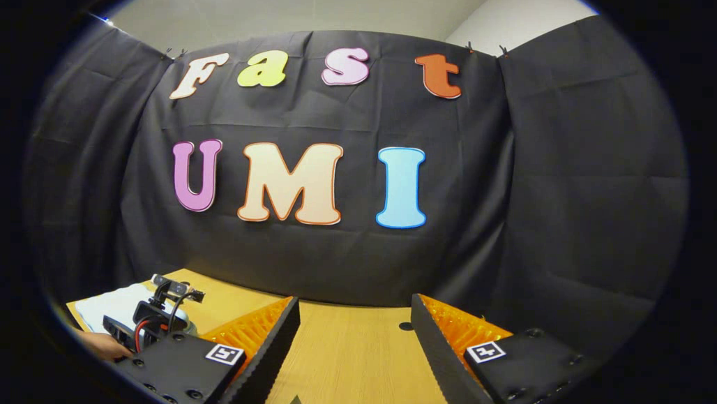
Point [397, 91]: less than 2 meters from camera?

yep

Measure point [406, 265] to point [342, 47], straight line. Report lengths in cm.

roughly 102.6 centimeters

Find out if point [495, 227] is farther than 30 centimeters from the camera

yep

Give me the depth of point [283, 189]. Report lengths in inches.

roughly 27.3 inches

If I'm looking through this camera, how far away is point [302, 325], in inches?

roughly 22.0 inches

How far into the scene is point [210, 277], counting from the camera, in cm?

roughly 70.8 centimeters

